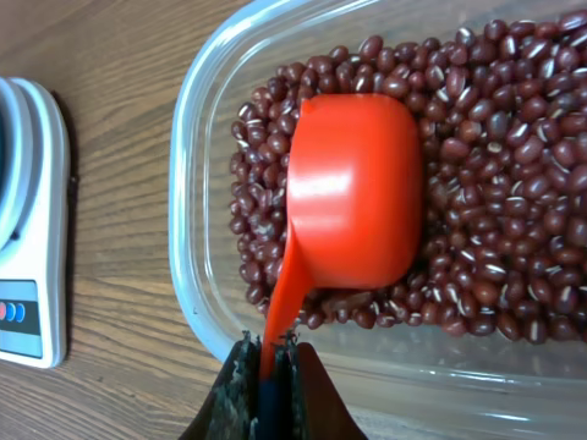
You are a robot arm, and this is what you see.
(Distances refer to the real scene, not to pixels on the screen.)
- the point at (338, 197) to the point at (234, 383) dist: 0.055 meters
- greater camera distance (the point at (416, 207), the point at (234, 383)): The point at (416, 207)
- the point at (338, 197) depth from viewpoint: 0.105 meters
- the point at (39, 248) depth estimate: 0.269 meters
